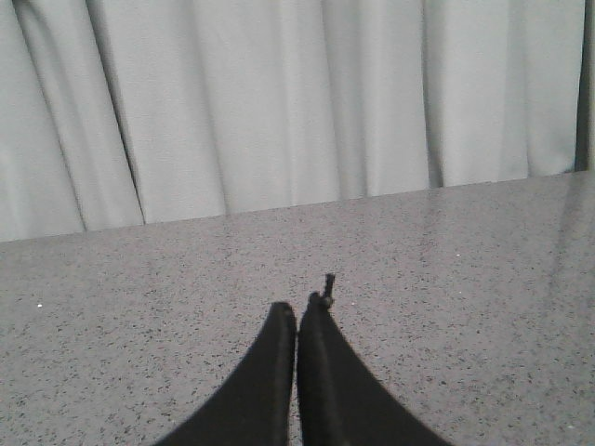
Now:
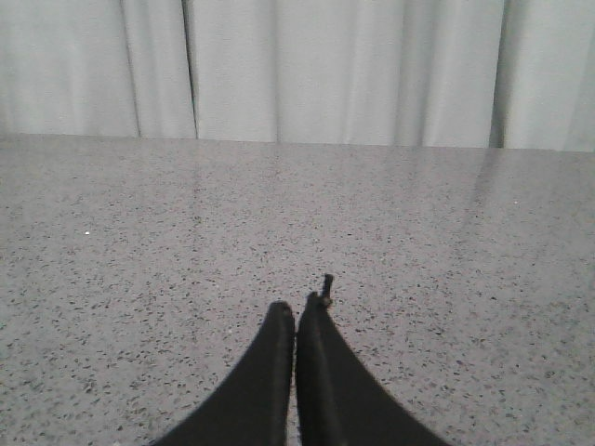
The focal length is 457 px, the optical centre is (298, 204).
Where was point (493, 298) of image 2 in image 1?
[443, 381]
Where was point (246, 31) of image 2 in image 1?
[179, 115]
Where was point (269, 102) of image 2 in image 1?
[212, 178]
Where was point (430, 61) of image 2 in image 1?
[362, 118]
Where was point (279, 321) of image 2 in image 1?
on the gripper
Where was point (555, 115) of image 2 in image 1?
[486, 151]
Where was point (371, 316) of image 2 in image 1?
hidden
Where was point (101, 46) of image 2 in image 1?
[34, 150]
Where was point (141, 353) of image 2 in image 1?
out of view
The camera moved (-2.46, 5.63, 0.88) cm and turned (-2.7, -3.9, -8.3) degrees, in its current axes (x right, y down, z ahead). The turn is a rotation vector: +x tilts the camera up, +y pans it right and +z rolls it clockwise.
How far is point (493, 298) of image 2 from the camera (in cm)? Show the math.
In image 1: (443, 381)
Lens distortion: small
With the camera's turn undone = (443, 381) rotated by (2.7, 3.9, 8.3) degrees = (449, 382)
Disparity in y = 382 - 298 = 84 px
Pixels from centre = 382 - 204 = 178 px
Depth = (focal length * move down - pixels from centre * move ahead) / disparity = (457 * 5.63 - 178 * 0.88) / 84 = (2572.91 - 156.64) / 84 = 2416.27 / 84 = 28.8 cm
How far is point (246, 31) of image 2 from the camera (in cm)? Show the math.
In image 1: (179, 115)
Lens distortion: small
With the camera's turn undone = (179, 115) rotated by (2.7, 3.9, 8.3) degrees = (226, 80)
Disparity in y = 80 - 31 = 49 px
Pixels from centre = 80 - 204 = -124 px
Depth = (focal length * move down - pixels from centre * move ahead) / disparity = (457 * 5.63 - (-124) * 0.88) / 49 = (2572.91 - (-109.12)) / 49 = 2682.03 / 49 = 54.7 cm
